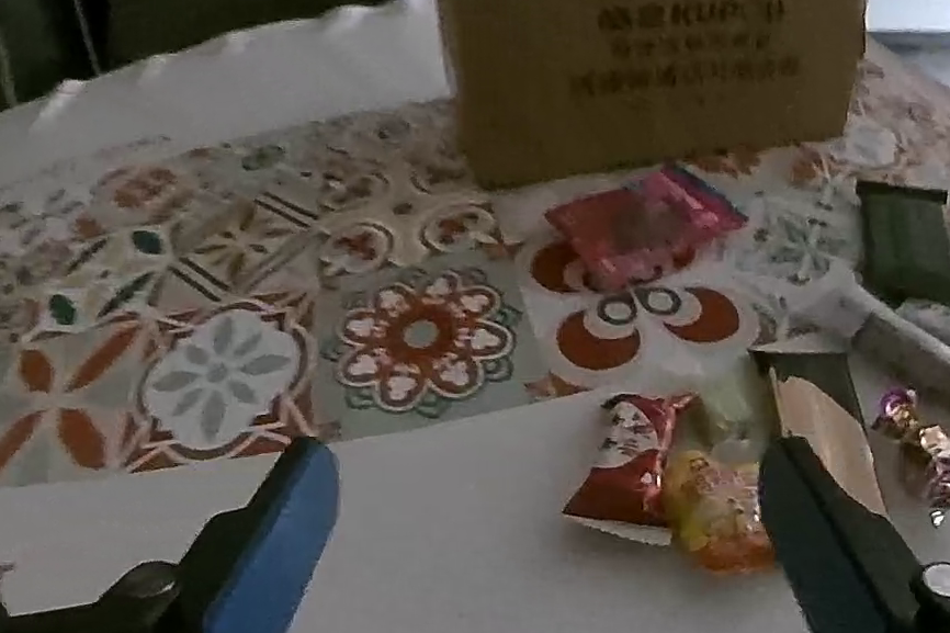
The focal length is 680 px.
> What's the distance from my viewpoint to the dark green packet at [908, 237]?
about 28.7 cm
> Measure the width of the pink packet at [644, 225] from the image.
about 4.5 cm
> Which is farther from the spot the photo was taken from, the open cardboard box at [649, 17] or the purple candy at [923, 451]?
the open cardboard box
> When you look at this photo, can you tell me which of the two, the patterned runner at [115, 314] or the red packet at [625, 456], is positioned farther away from the camera that took it?
the patterned runner
